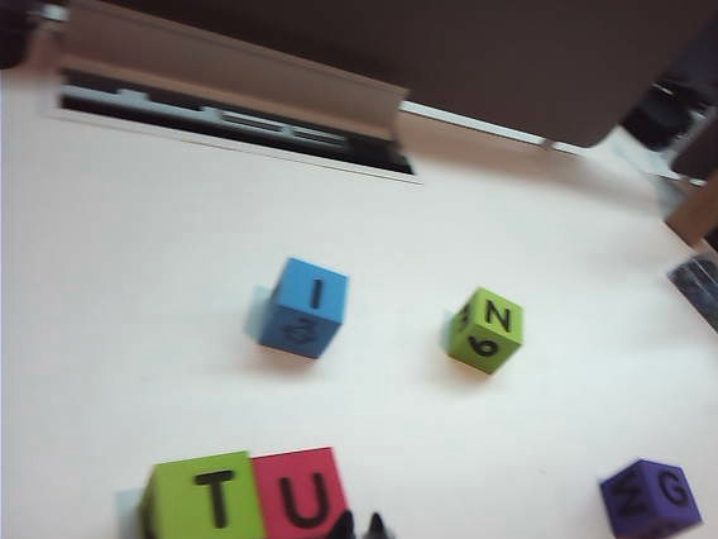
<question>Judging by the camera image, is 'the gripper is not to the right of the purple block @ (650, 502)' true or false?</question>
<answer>true</answer>
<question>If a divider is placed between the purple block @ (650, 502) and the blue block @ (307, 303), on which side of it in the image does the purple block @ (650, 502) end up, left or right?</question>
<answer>right</answer>
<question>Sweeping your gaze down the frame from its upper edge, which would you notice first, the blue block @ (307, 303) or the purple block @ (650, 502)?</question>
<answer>the blue block</answer>
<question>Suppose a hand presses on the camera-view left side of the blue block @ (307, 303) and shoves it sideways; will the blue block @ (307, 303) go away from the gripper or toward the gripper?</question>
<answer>toward the gripper</answer>
